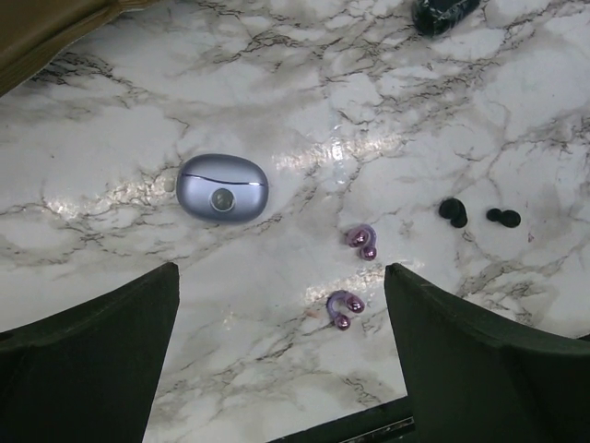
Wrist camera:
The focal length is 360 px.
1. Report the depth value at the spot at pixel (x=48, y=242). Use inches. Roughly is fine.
Close to 10 inches.
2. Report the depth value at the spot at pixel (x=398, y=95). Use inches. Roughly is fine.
Close to 12 inches.
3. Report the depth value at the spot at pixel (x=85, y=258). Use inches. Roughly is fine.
Close to 10 inches.
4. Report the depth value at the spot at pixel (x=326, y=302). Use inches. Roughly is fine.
Close to 11 inches.
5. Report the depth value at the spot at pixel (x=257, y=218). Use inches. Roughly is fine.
Close to 11 inches.
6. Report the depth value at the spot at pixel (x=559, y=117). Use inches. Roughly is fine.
Close to 13 inches.
